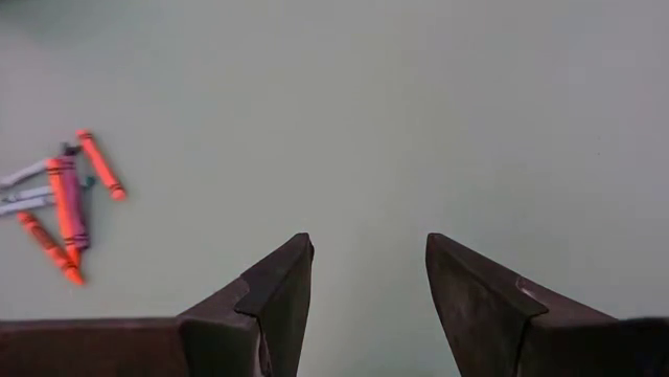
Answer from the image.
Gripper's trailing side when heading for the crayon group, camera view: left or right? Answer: right
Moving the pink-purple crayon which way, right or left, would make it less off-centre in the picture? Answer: right
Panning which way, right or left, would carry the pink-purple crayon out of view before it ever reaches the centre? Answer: right
